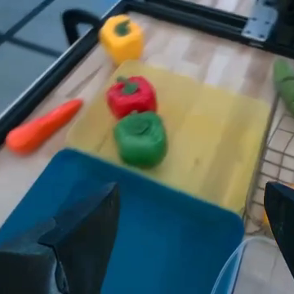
> Where does the blue tray at 161,237 sit, left or right, with respect to the gripper?
left
> From this vantage point, how far off is the blue tray at 161,237?
about 14.1 inches
> How far above or below the gripper's pointing line does the blue tray at 161,237 sit in the in-hand camera?
7.0 inches down
